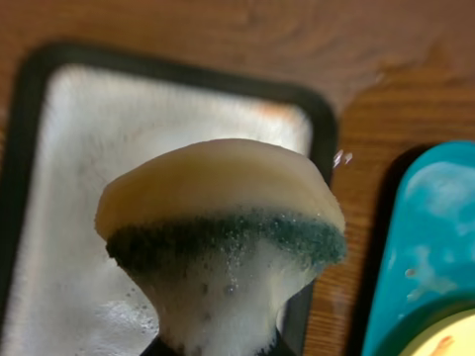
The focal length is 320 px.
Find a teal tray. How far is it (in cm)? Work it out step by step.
Position in the image: (458, 262)
Edges: (448, 143), (448, 314)
Span in pixels = 314 - 143 = 171 px
Physical span: about 12.8 cm
Distance from the camera = focal length * physical span / span in pixels = 320 * 12.8 / 171 = 24.0 cm
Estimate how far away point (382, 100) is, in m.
0.238
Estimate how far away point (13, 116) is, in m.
0.211
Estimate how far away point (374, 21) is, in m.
0.239
